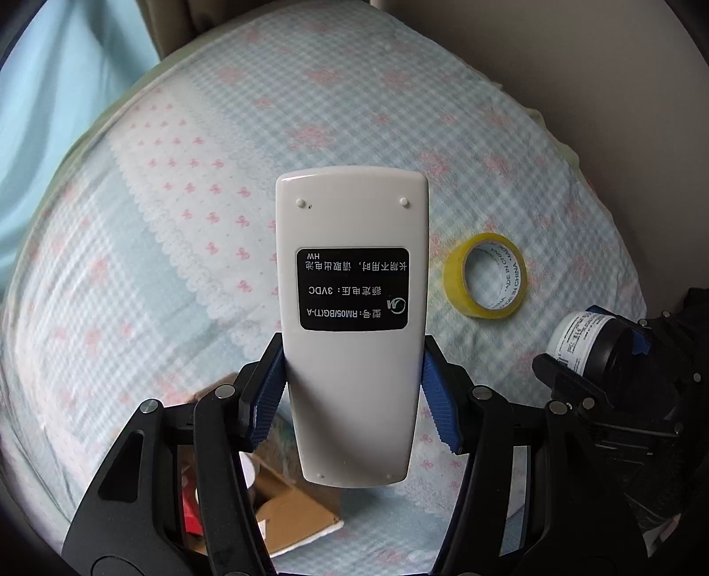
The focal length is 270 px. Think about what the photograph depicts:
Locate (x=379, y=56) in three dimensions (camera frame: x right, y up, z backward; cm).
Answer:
(4.5, 38.1, -37.3)

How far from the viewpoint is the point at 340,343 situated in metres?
0.10

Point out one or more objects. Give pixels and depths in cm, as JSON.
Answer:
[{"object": "checked bedspread", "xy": [222, 222], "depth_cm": 30.8}, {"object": "yellow tape roll", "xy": [485, 276], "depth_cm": 33.2}, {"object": "white remote control", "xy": [352, 284], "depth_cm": 9.6}]

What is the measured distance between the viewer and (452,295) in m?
0.29

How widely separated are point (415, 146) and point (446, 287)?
19.8 centimetres

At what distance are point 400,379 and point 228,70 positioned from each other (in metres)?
0.52

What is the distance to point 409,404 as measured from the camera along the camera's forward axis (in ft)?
0.34

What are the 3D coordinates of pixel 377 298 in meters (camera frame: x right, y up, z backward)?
(0.008, -0.010, -0.097)

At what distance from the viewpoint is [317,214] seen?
94mm

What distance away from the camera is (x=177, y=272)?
0.964ft

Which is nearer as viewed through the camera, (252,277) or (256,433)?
(256,433)

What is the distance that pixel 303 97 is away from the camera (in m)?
0.34

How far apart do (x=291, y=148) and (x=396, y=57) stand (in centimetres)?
27.6

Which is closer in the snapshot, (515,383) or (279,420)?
(279,420)

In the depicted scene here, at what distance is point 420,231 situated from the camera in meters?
0.10

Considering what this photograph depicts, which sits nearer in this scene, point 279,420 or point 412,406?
point 412,406

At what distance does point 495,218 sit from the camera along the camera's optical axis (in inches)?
13.51

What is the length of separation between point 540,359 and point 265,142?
38.2 centimetres
